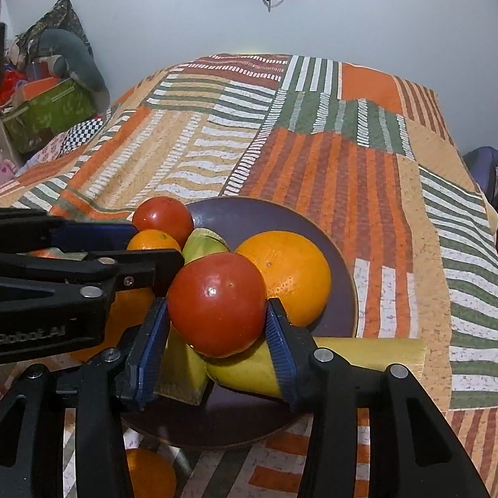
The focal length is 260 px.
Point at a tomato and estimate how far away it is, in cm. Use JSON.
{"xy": [216, 298], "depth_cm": 9.6}
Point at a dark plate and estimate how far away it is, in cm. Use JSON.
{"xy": [230, 419], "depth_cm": 11.9}
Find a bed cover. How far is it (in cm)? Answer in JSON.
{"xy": [350, 146], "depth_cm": 27.7}
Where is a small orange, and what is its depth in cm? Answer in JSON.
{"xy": [293, 268], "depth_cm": 13.2}
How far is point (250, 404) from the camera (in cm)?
12.4
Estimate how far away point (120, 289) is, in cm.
10.4
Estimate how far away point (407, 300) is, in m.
0.150
